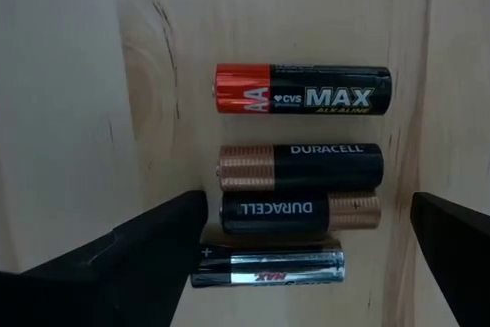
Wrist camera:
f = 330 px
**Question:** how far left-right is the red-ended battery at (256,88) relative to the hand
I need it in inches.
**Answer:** left 0.6

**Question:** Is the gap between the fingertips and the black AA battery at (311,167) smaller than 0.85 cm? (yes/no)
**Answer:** No

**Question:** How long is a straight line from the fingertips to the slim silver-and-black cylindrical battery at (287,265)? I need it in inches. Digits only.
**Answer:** 0.8

